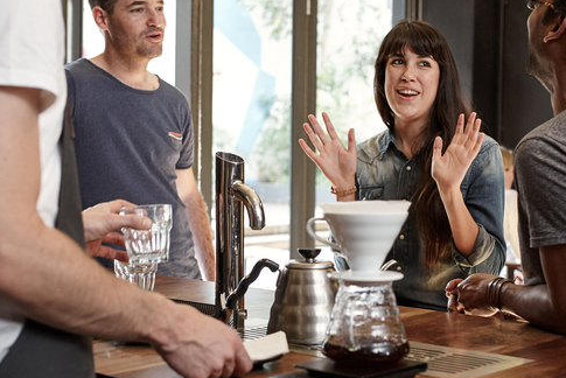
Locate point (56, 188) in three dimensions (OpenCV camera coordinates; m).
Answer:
(-0.27, 0.00, 1.14)

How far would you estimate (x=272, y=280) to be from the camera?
4.53 meters

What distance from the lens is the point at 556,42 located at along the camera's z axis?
5.64ft

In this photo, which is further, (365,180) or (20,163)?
(365,180)

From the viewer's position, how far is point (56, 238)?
104 cm

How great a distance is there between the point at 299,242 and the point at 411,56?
3117 mm

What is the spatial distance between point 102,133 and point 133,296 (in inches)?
73.1

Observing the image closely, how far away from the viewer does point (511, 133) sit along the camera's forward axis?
21.5 feet

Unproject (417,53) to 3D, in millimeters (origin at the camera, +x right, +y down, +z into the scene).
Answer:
(376, -381, 2625)

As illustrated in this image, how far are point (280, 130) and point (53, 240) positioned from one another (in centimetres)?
456

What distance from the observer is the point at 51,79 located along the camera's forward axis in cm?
102

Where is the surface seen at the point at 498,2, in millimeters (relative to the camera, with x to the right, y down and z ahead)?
(1527, -1318, 6589)

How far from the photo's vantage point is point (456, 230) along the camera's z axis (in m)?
2.40

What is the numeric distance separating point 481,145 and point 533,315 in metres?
0.90

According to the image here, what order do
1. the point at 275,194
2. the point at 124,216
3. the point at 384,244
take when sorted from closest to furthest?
the point at 384,244 → the point at 124,216 → the point at 275,194

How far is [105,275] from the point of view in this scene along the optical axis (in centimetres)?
110

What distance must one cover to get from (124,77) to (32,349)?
2.01 metres

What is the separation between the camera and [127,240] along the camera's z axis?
5.89ft

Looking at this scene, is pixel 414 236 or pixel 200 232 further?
pixel 200 232

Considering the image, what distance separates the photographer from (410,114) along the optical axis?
2634 millimetres

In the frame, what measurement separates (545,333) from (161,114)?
5.52ft

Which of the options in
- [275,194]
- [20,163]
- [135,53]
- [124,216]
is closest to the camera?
[20,163]

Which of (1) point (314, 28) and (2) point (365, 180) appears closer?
(2) point (365, 180)
